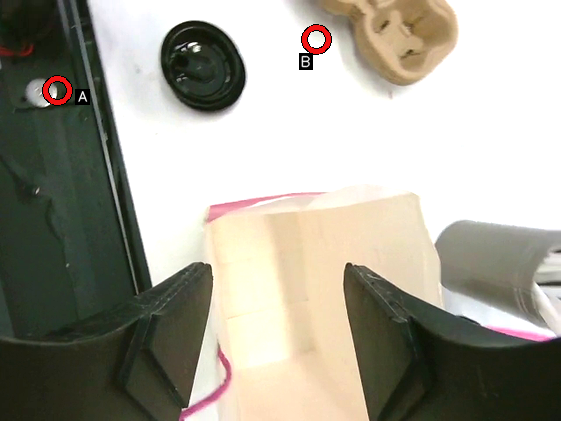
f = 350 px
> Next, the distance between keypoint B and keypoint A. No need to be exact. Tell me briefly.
From keypoint B to keypoint A it is 310 millimeters.
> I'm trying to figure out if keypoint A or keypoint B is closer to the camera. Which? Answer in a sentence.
Of keypoint A and keypoint B, the one in front from the camera's view is keypoint A.
